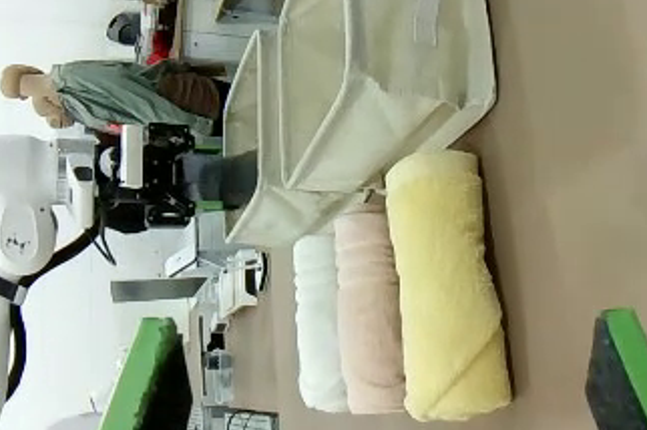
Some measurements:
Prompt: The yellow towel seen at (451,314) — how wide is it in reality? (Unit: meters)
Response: 0.073

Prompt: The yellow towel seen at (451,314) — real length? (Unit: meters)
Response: 0.208

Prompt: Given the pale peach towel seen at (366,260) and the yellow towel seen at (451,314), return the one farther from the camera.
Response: pale peach towel

